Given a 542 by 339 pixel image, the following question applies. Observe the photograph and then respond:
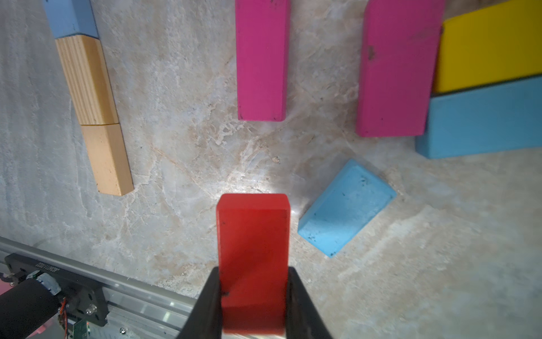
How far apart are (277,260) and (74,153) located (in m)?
0.237

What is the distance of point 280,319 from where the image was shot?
8.3 centimetres

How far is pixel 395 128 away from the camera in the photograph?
0.326 feet

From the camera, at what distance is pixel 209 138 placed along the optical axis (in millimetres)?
147

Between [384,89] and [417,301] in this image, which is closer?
[384,89]

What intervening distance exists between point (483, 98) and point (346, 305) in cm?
15.3

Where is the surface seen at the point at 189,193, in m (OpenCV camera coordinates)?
(-0.061, 0.020, 0.167)

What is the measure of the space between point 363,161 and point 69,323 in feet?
1.450

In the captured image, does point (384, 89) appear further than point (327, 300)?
No

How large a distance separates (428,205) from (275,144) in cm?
10.3

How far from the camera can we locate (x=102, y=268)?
241 millimetres

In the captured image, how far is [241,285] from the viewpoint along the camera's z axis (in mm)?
80

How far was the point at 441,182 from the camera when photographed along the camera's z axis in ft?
0.371

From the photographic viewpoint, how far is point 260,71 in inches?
4.32

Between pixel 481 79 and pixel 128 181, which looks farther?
pixel 128 181

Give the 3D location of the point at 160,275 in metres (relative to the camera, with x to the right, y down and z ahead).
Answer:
(-0.109, 0.109, 0.210)

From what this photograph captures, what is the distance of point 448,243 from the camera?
12.1 centimetres
